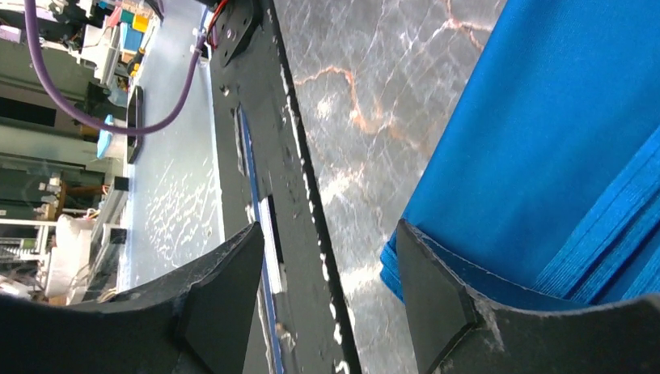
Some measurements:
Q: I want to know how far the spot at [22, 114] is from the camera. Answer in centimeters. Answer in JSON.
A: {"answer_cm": 488.2}
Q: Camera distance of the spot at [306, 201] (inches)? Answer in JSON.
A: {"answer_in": 8.7}
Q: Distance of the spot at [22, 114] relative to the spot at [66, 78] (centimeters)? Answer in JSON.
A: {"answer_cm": 89.8}
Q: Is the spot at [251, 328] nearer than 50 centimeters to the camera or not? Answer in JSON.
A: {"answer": true}
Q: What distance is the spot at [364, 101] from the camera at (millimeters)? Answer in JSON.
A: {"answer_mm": 192}
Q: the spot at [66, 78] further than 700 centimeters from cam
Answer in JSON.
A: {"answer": false}
